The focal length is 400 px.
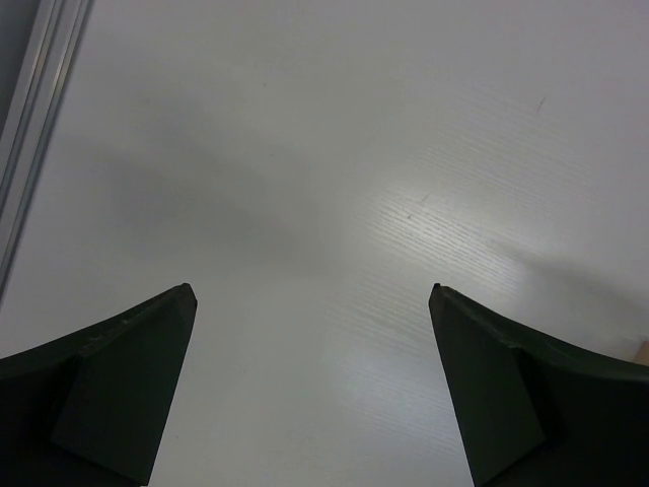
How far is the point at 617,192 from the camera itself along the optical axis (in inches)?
12.59

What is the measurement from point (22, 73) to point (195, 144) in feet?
0.479

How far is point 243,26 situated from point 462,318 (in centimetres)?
27.7

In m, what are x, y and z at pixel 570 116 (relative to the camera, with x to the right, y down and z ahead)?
(0.190, -0.100, 0.309)

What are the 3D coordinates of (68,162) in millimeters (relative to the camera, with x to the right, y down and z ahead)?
(-203, -63, 307)

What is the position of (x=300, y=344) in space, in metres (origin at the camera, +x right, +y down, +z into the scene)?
(-0.023, 0.084, 0.334)

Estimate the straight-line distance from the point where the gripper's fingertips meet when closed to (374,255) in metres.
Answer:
0.180

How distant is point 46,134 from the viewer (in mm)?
305

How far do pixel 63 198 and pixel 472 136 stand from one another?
326 mm

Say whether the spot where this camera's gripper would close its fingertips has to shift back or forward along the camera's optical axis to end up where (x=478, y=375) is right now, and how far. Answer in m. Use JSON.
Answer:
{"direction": "back", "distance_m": 0.048}

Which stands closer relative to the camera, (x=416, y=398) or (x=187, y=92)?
(x=187, y=92)

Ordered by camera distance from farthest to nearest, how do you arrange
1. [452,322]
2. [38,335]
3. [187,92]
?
[38,335]
[187,92]
[452,322]

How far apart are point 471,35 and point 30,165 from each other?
35.7cm

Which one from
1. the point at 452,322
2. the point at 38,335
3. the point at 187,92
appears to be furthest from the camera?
the point at 38,335

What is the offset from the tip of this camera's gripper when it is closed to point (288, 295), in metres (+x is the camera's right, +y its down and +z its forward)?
(-0.026, 0.024, 0.178)

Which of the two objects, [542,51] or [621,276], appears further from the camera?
[621,276]

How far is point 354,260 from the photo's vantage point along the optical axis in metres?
0.324

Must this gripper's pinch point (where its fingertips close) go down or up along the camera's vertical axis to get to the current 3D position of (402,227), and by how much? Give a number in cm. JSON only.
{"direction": "up", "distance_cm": 3.2}

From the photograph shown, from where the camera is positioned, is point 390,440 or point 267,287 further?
point 390,440

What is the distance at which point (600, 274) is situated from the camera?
33.0cm

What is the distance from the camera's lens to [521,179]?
1.037 ft

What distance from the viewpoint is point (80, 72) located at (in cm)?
29.7

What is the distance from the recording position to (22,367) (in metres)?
0.075

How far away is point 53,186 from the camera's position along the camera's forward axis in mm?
309

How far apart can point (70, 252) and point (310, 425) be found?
24.7 centimetres

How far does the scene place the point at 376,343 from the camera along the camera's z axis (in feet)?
1.100

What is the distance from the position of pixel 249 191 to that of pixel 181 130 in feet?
0.229
